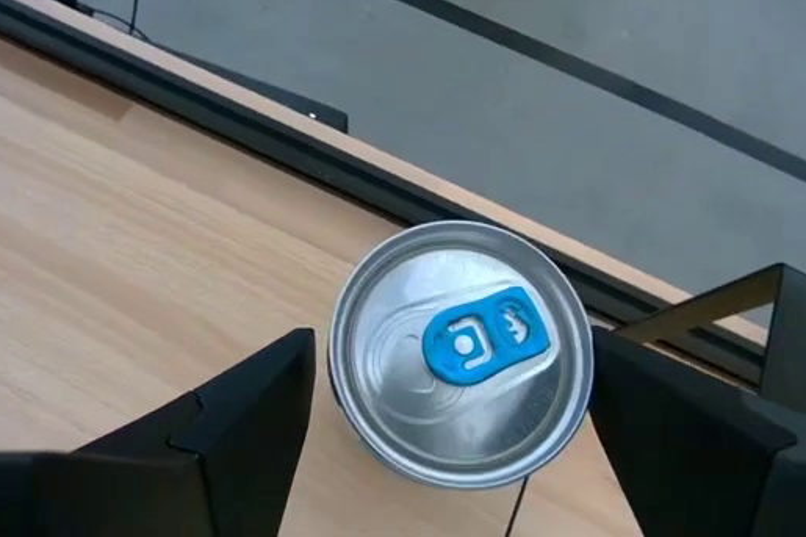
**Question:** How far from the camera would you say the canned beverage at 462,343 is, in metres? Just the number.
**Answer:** 0.100

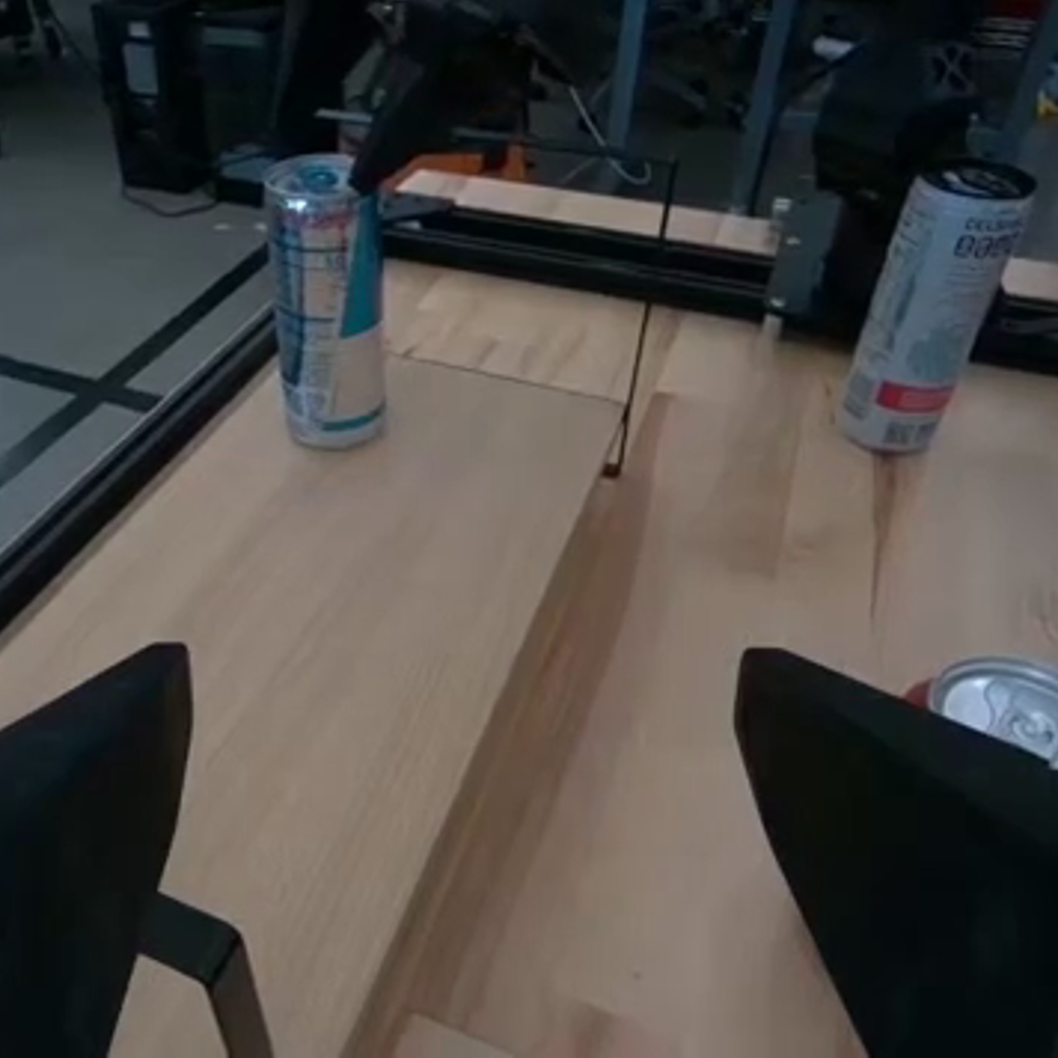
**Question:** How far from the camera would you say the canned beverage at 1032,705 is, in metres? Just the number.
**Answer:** 0.272

